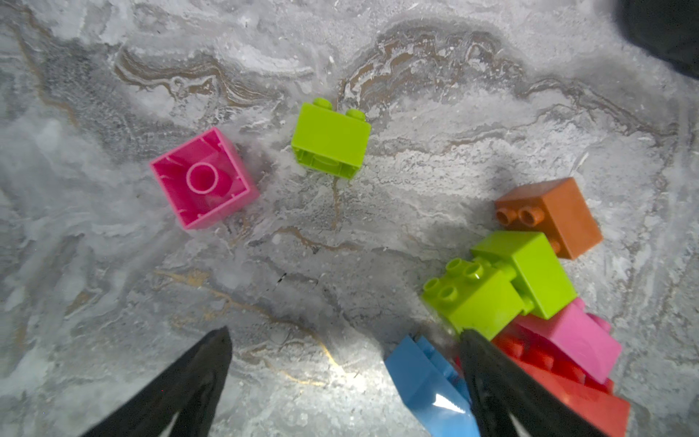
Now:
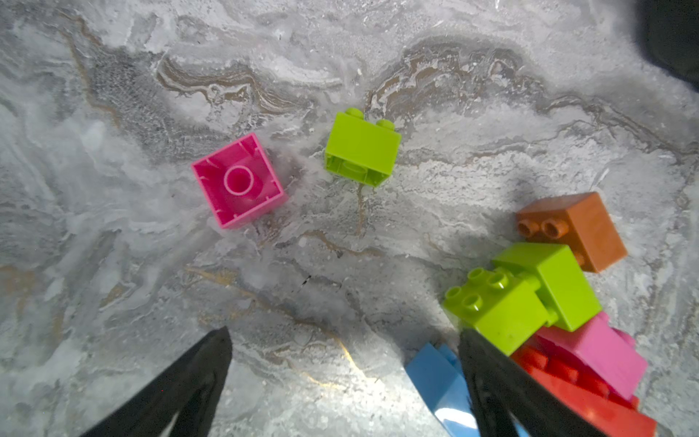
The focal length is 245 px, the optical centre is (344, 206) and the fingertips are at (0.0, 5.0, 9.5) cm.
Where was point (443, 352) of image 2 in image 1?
[421, 344]
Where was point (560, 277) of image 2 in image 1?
[535, 265]
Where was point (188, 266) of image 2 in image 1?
[157, 269]
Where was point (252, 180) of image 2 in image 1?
[217, 177]
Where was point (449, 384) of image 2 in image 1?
[425, 375]
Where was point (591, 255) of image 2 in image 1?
[566, 241]
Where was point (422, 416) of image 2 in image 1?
[403, 408]
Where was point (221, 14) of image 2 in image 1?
[182, 1]
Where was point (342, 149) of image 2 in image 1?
[308, 142]
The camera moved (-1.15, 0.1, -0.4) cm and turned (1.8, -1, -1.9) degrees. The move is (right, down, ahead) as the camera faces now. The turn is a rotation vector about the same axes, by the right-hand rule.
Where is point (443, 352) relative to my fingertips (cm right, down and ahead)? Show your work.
Same point in image 1: (421, 344)
Lens distortion: small
Without the rotation = (421, 344) rotated by (-1.8, 1, 1.9) degrees = (422, 358)
Shift in x = 422 - 443 = -21 px
Pixels from centre = 422 - 344 = 78 px
Depth = (focal length * move right - pixels from centre * move ahead) / shift = (245 * (-1.15) - 78 * (-0.4)) / (-21) = (-281.75 - (-31.2)) / (-21) = -250.55 / (-21) = 11.9 cm
Right of the camera ≈ 4.9 cm
Down from the camera ≈ 6.6 cm
Offset = (right, down, depth) - fingertips = (4.9, 6.6, 11.9) - (0.0, 5.0, 9.5) = (4.9, 1.6, 2.4) cm
Between the fingers? no
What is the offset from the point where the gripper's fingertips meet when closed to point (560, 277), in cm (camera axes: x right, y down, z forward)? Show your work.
Same point in image 1: (535, 265)
Lens distortion: small
Without the rotation = (535, 265) rotated by (-1.8, 1, 1.9) degrees = (541, 281)
Shift in x = 541 - 560 = -19 px
Pixels from centre = 541 - 344 = 197 px
Depth = (focal length * move right - pixels from centre * move ahead) / shift = (245 * (-1.15) - 197 * (-0.4)) / (-19) = (-281.75 - (-78.8)) / (-19) = -202.95 / (-19) = 10.7 cm
Right of the camera ≈ 9.5 cm
Down from the camera ≈ 2.9 cm
Offset = (right, down, depth) - fingertips = (9.5, 2.9, 10.7) - (0.0, 5.0, 9.5) = (9.5, -2.1, 1.2) cm
Between the fingers? no
